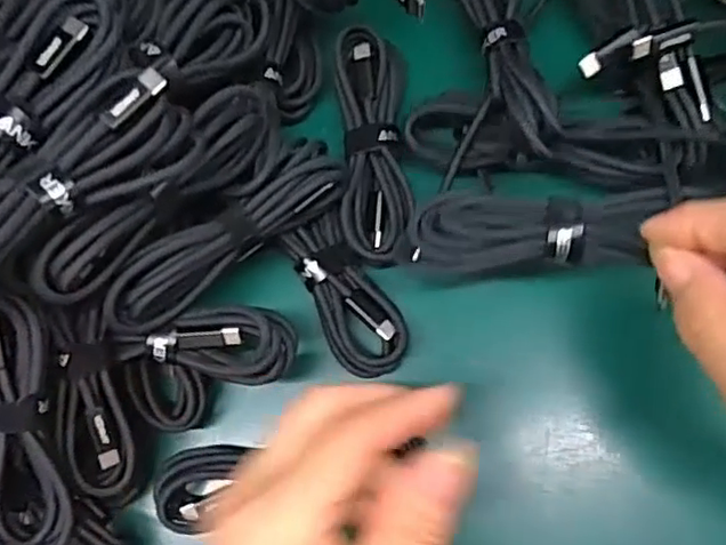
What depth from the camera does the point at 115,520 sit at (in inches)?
12.01

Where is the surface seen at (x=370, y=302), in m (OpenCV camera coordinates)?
(0.003, 0.014, 0.304)

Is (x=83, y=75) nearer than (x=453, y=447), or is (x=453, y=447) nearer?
(x=453, y=447)

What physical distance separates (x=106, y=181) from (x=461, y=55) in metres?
0.190

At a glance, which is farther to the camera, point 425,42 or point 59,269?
point 425,42

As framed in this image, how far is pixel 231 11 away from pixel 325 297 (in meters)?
0.127

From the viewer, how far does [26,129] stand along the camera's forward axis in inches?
9.27

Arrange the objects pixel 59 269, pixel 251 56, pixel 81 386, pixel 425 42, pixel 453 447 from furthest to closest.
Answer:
pixel 425 42 > pixel 251 56 > pixel 81 386 > pixel 59 269 > pixel 453 447

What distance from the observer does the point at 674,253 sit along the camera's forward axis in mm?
224

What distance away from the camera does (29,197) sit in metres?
0.216

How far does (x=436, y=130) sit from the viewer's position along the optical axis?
0.335 m

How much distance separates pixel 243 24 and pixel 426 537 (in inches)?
8.77

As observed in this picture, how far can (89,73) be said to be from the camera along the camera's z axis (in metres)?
0.246

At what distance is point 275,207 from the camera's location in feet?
0.942

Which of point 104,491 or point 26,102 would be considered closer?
point 26,102

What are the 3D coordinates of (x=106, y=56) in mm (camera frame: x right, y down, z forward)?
(-91, -76, 250)

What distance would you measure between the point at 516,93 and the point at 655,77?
0.209 feet

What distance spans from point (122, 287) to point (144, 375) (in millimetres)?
57

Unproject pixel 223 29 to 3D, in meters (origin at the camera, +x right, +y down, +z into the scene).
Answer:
(-0.060, -0.103, 0.301)

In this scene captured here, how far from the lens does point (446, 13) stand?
34.8 centimetres

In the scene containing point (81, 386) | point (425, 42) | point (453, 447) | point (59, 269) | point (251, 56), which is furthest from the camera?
point (425, 42)

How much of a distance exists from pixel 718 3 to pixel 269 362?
264mm

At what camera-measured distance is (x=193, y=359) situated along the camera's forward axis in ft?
0.917
